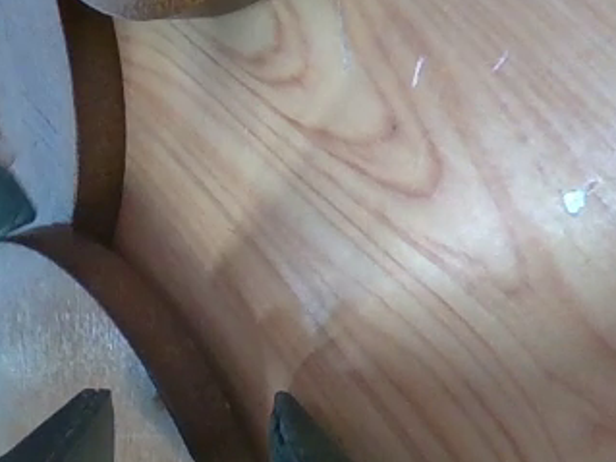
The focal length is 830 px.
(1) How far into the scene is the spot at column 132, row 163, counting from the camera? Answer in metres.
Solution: Depth: 0.173 m.
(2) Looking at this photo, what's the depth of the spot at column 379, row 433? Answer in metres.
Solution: The spot at column 379, row 433 sits about 0.132 m away.
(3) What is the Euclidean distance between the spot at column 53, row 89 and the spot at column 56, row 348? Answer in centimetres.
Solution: Close to 5.5 cm.
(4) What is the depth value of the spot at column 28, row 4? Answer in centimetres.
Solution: Somewhere near 17.3 cm.
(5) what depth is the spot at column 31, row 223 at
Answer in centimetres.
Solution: Estimated at 19.6 cm.
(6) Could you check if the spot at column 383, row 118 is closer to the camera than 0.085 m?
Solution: No.
